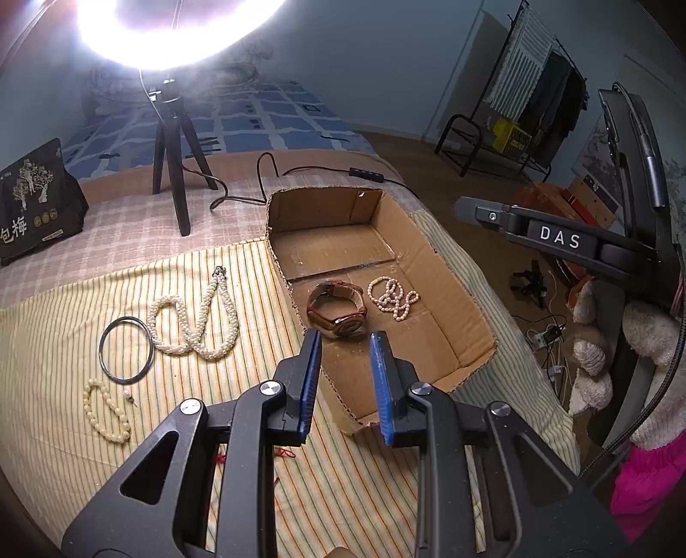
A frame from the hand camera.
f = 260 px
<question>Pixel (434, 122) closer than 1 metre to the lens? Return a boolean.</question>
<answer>false</answer>
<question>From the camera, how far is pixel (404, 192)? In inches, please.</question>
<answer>19.5 inches</answer>
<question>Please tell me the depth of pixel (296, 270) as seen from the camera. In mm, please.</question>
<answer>296 millimetres</answer>
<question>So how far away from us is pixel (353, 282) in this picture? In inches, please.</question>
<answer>12.1 inches</answer>
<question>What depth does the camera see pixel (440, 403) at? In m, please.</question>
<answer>0.069 metres</answer>
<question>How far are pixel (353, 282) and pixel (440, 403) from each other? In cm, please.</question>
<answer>24.0 centimetres</answer>
